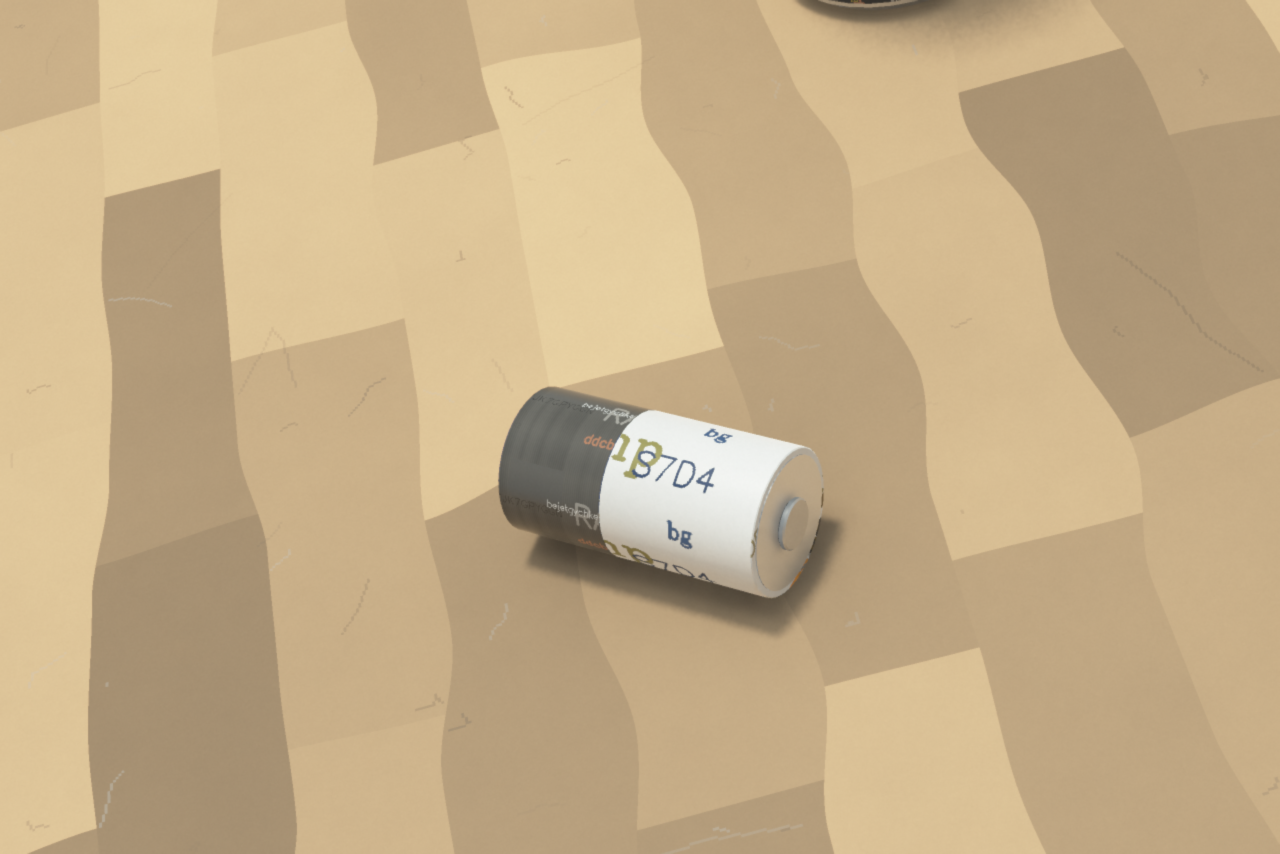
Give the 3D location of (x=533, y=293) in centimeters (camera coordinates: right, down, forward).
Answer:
(-2.1, -2.6, 49.6)

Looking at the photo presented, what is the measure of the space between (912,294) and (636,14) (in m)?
0.112

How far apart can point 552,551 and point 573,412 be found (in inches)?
1.14

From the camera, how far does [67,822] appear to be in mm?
433

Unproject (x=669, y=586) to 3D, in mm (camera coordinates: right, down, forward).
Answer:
(5, 27, 438)

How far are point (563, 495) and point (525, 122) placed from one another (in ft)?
0.418

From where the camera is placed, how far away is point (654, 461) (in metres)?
0.423

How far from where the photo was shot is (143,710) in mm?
446

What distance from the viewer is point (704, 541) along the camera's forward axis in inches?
16.47

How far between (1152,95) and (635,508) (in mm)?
146

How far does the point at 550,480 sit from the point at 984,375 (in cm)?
8.2

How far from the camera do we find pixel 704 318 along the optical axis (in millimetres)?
481

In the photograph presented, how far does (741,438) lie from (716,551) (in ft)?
0.065

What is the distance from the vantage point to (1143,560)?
0.419 metres

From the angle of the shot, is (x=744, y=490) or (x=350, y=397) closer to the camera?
(x=744, y=490)

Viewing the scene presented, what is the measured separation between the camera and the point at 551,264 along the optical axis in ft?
1.643

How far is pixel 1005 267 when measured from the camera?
1.548 feet

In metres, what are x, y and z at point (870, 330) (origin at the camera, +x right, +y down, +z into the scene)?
(0.042, -0.018, 0.469)

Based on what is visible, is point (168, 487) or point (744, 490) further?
point (168, 487)

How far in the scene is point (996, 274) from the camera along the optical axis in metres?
0.471

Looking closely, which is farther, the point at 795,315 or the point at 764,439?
the point at 795,315
